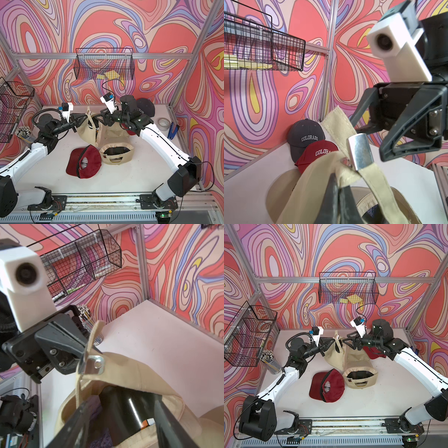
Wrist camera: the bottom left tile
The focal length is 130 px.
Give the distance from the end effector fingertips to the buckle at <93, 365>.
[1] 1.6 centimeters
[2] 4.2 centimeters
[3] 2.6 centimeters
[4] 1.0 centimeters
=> 2
